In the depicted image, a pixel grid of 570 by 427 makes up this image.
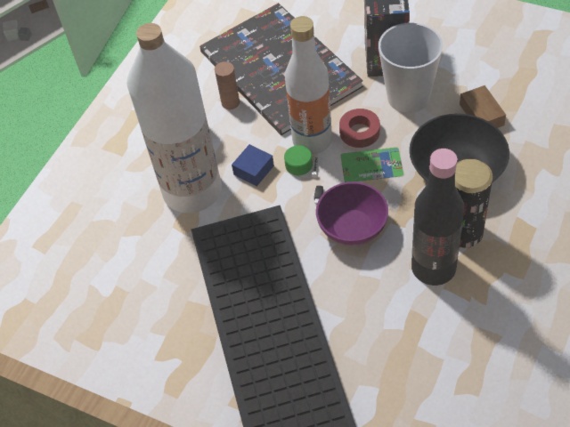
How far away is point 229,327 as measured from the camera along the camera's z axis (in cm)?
119.0

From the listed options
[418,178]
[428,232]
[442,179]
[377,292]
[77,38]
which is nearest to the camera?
[442,179]

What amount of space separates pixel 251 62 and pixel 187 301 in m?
0.430

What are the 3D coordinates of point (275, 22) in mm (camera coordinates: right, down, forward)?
(-15, -313, 1513)

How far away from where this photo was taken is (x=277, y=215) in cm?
129.0

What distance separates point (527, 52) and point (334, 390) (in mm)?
653

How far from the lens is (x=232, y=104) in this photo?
1.422 meters

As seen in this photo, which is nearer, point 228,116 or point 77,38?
point 228,116

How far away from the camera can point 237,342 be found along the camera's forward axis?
1.177 metres

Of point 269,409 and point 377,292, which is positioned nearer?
point 269,409

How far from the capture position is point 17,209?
1352 millimetres

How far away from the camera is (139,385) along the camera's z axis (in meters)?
1.172

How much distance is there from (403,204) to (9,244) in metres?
0.562

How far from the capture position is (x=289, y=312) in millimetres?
1196

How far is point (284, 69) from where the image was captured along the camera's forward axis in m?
1.450

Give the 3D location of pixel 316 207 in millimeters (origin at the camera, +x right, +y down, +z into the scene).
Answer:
(43, -8, 1261)

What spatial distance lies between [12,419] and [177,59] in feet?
1.516
